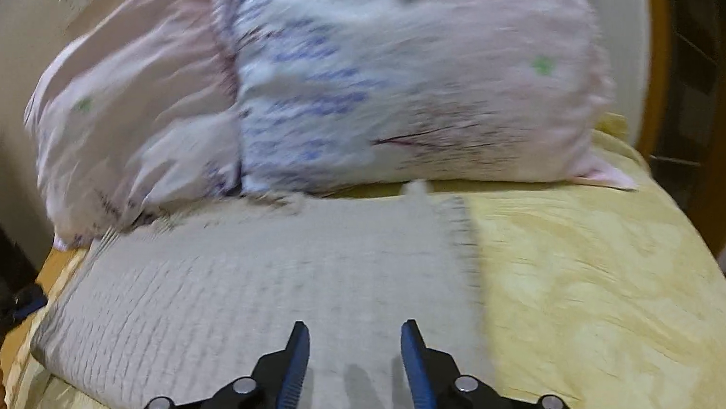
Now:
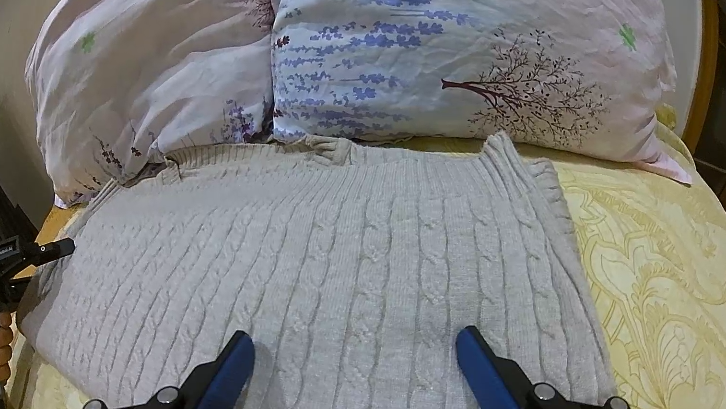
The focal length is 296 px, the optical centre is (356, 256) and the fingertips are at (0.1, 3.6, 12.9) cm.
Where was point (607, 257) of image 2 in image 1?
[516, 271]
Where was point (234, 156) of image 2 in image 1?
[214, 209]
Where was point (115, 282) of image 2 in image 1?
[124, 313]
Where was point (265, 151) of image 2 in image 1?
[238, 205]
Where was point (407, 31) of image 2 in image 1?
[341, 100]
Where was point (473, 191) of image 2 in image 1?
[394, 230]
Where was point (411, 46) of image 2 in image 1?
[344, 113]
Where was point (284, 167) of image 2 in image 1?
[253, 218]
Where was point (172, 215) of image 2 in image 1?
[167, 260]
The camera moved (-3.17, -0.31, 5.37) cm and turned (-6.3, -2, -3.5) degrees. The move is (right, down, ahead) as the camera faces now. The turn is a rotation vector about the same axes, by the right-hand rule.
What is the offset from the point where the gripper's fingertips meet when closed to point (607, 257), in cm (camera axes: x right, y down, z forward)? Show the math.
Match in image 1: (516, 271)
Lens distortion: too large to triangulate
Depth by eye ≈ 13.5 cm
Right of the camera ≈ 15.6 cm
Down from the camera ≈ 0.1 cm
From the fingertips = (right, down, depth) - fingertips = (15.6, 0.1, 13.5) - (0.1, 3.6, 12.9) = (15.5, -3.5, 0.6) cm
Would the fingertips close on that exact spot? no
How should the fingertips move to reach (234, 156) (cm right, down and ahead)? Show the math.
Match in image 1: (214, 209)
Lens distortion: too large to triangulate
Depth by eye ≈ 25.4 cm
Right of the camera ≈ -11.7 cm
Down from the camera ≈ -9.6 cm
From the fingertips = (right, down, depth) - fingertips = (-11.7, -9.6, 25.4) - (0.1, 3.6, 12.9) = (-11.8, -13.2, 12.5) cm
Would the fingertips close on that exact spot? no
